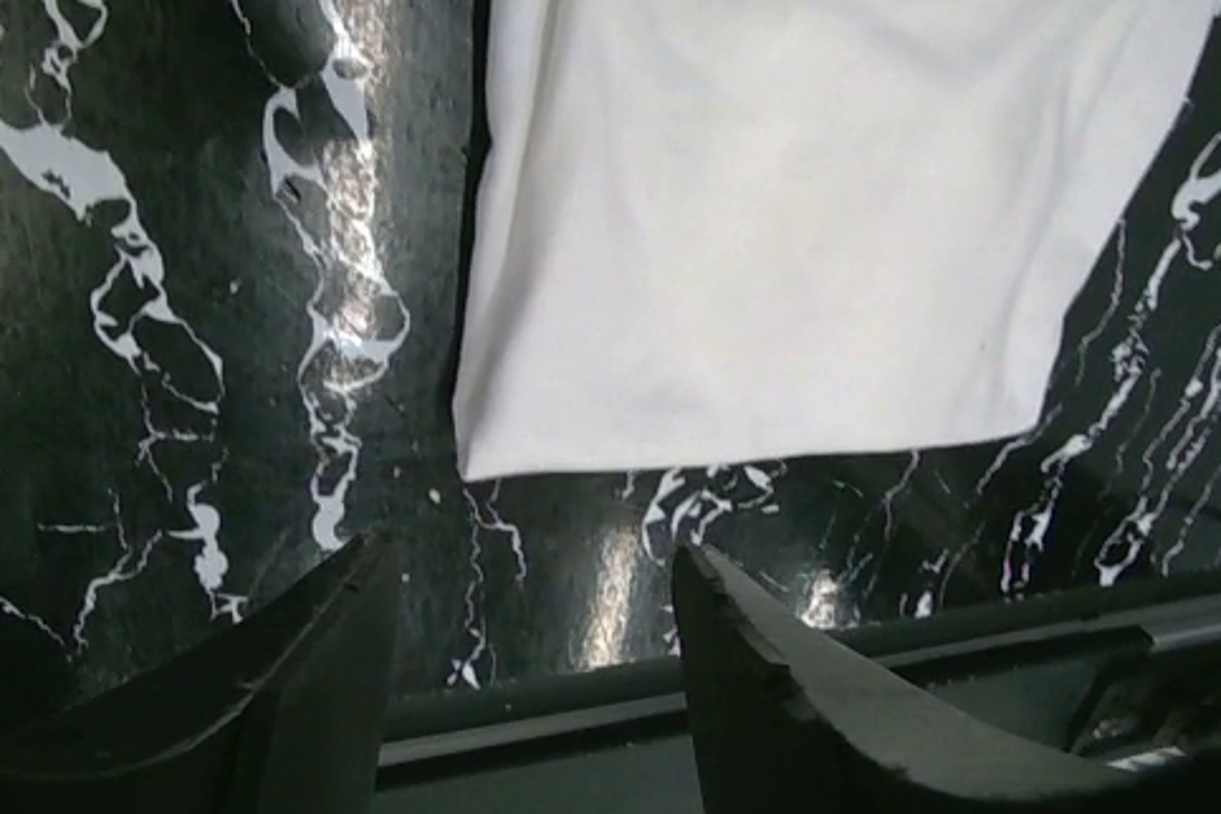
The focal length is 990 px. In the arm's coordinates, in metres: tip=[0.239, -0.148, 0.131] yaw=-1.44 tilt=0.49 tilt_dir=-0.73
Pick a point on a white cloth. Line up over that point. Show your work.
White cloth: at (835, 87)
Where the gripper would land: (363, 270)
Offset right in the image ~ 0.114 m
Offset up in the image ~ 0.040 m
Image right, in the arm's axes = (cos(yaw), sin(yaw)) = (cos(-1.44), sin(-1.44)) = (0.130, -0.991)
Image up, in the arm's axes = (-sin(yaw), cos(yaw)) = (0.991, 0.130)
Move = offset right * image right + offset up * image up = 0.114 * (0.130, -0.991) + 0.040 * (0.991, 0.130) = (0.054, -0.108) m
Goal = tip + move = (0.239, -0.148) + (0.054, -0.108) = (0.293, -0.256) m
Distance to move = sqrt(0.054**2 + (-0.108)**2) = 0.121 m
Lined up already (within 0.02 m)? 0.121 >= 0.02, so no
